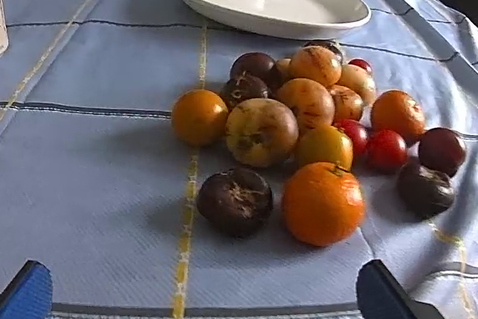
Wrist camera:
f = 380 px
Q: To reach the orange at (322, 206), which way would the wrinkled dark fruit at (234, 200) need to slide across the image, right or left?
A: Right
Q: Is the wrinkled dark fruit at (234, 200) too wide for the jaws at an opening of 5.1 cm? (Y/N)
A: N
